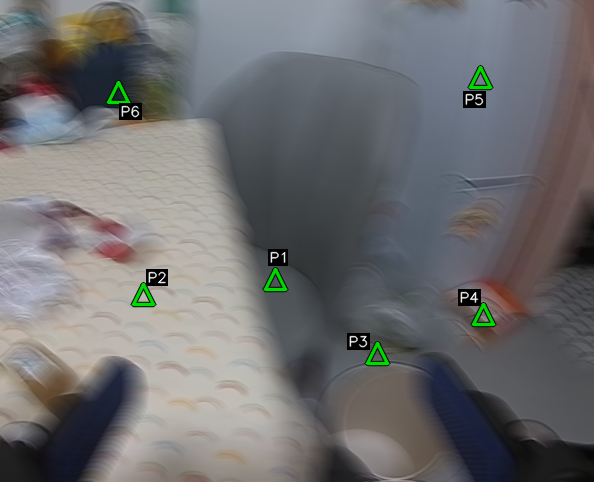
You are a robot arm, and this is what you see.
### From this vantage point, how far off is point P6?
0.702 m

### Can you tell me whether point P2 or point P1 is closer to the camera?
Point P2

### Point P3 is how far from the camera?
1.161 m

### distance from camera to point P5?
0.831 m

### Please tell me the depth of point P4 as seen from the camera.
1.204 m

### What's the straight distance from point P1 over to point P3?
0.578 m

